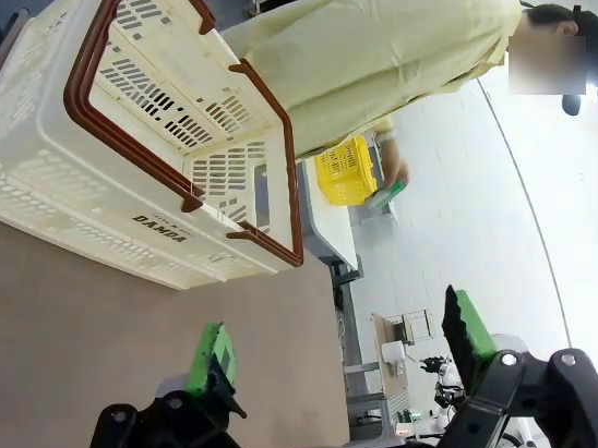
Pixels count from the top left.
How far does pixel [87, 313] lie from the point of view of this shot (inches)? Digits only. 16.0
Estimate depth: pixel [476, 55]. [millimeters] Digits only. 759
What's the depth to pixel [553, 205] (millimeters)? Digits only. 4181
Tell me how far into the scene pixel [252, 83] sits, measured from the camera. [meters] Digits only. 0.528
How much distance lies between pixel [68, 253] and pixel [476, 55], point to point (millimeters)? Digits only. 852
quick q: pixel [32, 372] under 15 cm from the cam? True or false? False.
